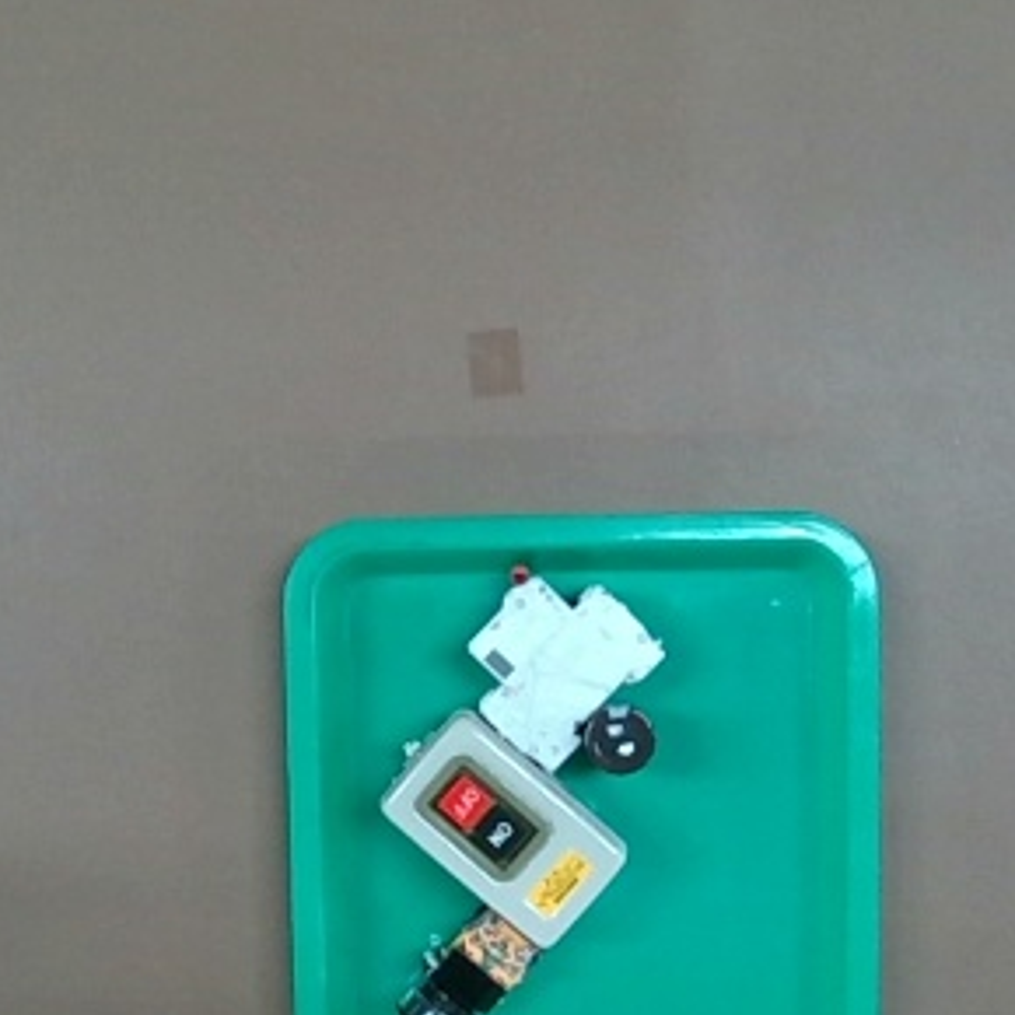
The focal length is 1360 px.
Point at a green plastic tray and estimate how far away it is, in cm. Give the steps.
Location: (358, 908)
Edges: (290, 884), (881, 875)
Apparent size = √((881 − 290)² + (884 − 875)²) = 591 px
True size ≈ 26.5 cm
Distance = focal length × true size ÷ apparent size = 1360 × 26.5 ÷ 591 = 61.0 cm
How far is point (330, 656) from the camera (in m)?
0.613
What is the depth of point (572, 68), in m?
0.609
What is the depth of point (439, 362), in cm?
61.8
